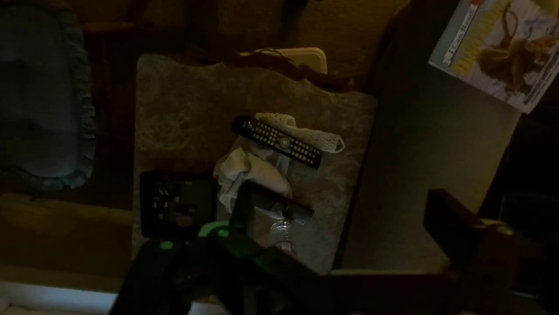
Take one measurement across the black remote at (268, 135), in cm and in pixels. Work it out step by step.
True size ≈ 21.6 cm
Edge pixels: (234, 120), (320, 159)
Size in pixels = √((320 − 234)² + (159 − 120)²) = 94 px
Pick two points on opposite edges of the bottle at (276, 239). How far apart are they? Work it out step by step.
True size ≈ 5.9 cm
Edge pixels: (268, 241), (290, 238)
Size in pixels = √((290 − 268)² + (241 − 238)²) = 22 px
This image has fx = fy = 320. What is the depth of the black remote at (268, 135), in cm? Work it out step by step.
Distance = focal length × true size / size in pixels = 320 × 21.6 / 94 = 73.5 cm
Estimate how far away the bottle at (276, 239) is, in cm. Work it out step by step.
Distance = focal length × true size / size in pixels = 320 × 5.9 / 22 = 85.8 cm
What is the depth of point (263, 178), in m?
0.70
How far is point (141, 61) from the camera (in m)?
0.68
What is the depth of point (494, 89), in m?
0.57
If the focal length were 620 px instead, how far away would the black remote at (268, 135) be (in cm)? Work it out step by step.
Distance = focal length × true size / size in pixels = 620 × 21.6 / 94 = 142.5 cm
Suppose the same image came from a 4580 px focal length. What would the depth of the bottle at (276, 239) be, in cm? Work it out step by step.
Distance = focal length × true size / size in pixels = 4580 × 5.9 / 22 = 1228.3 cm
